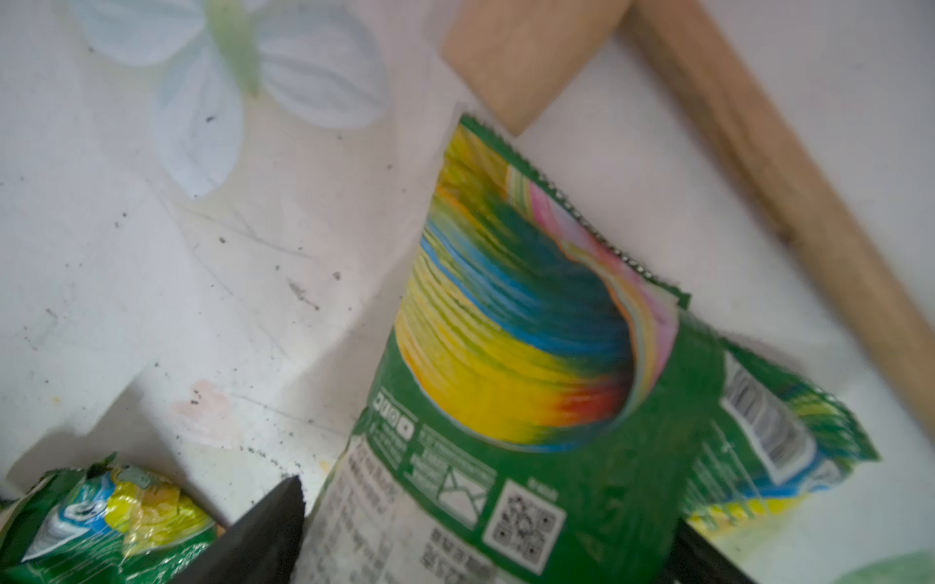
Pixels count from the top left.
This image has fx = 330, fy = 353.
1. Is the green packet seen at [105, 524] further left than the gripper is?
Yes
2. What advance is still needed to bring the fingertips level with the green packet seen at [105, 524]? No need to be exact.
Approx. 25 mm
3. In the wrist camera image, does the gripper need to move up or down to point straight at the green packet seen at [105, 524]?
Down
